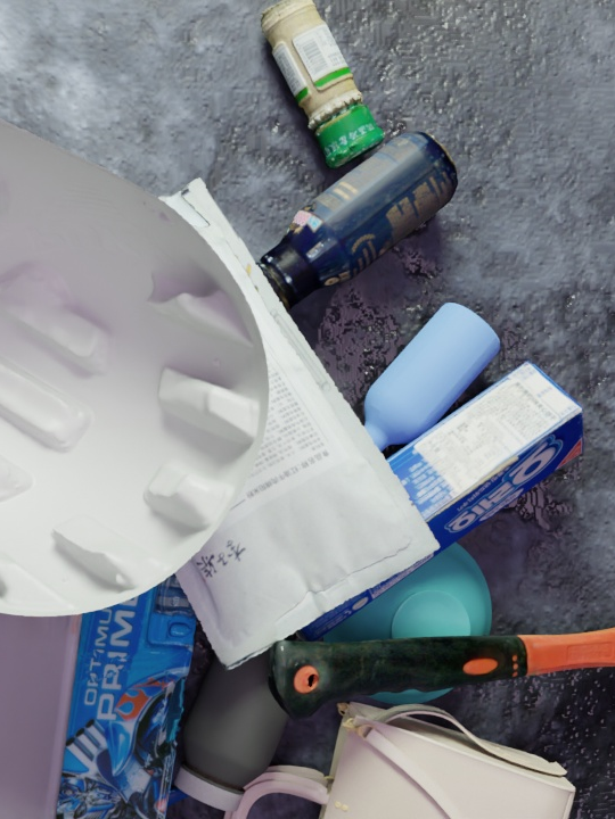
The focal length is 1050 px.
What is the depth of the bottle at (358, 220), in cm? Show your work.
Edges: (271, 286), (445, 149)
True size ≈ 14.3 cm
Size in pixels = √((445 − 271)² + (286 − 149)²) = 221 px
Distance from the camera = focal length × true size ÷ size in pixels = 1050 × 14.3 ÷ 221 = 67.9 cm
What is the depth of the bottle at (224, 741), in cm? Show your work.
Edges: (267, 653), (201, 802)
True size ≈ 10.4 cm
Size in pixels = √((267 − 201)² + (802 − 653)²) = 163 px
Distance from the camera = focal length × true size ÷ size in pixels = 1050 × 10.4 ÷ 163 = 67.0 cm
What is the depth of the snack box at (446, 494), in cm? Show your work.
Edges: (300, 631), (582, 434)
True size ≈ 22.2 cm
Size in pixels = √((582 − 300)² + (631 − 434)²) = 344 px
Distance from the camera = focal length × true size ÷ size in pixels = 1050 × 22.2 ÷ 344 = 67.8 cm
